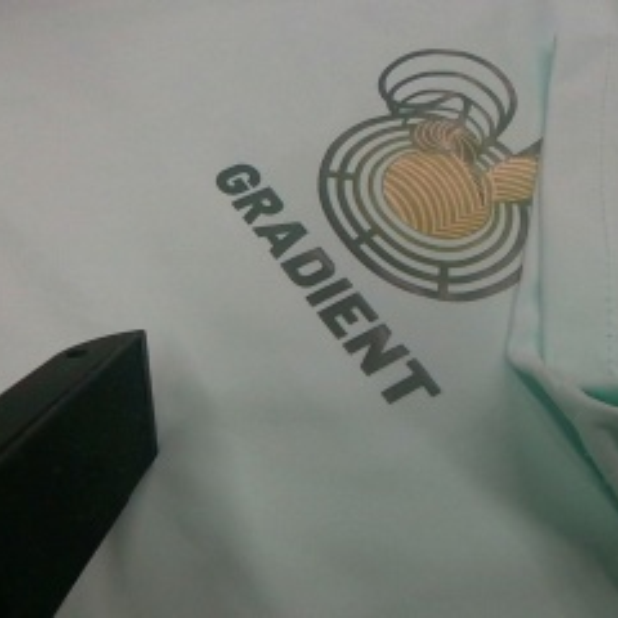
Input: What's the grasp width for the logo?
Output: ~0.045 meters
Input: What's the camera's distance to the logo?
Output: ~0.120 meters
